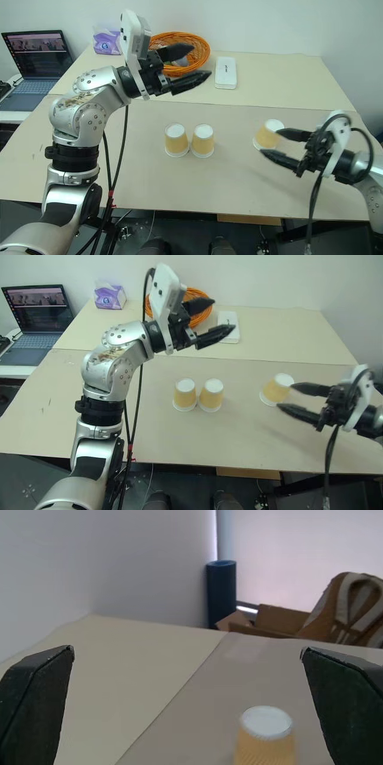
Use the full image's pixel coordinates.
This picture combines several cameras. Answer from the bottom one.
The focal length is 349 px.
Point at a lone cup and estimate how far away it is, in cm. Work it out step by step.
Position in the image: (263, 758)
Opposite edges: (233, 756), (296, 756)
Apparent size = 296 - 233 = 63 px
Real size ≈ 6.3 cm
Depth = focal length × real size / apparent size = 349 × 6.3 / 63 = 34.9 cm
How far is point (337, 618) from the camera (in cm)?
103.8
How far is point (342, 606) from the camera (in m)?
1.036
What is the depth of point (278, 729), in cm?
34.4
